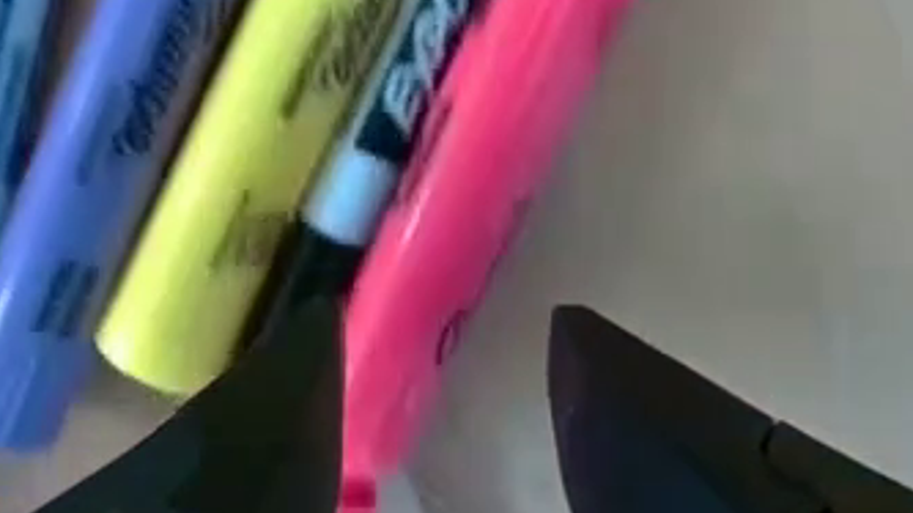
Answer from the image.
Horizontal and vertical move so the jaws point at the black dry-erase marker near (418, 56) in cm? Roughly is fine. Count right and up as positive.
-1, 3
Horizontal and vertical move so the jaws point at the pink highlighter near (500, 108) in cm? Roughly is fine. Positive means right and up.
0, 3
Horizontal and vertical move so the jaws point at the yellow highlighter near (297, 56) in cm? Roughly is fine. Count right and up as positive.
-2, 3
Estimate depth: the pink highlighter near (500, 108). Measure in cm. Roughly is fine.
11
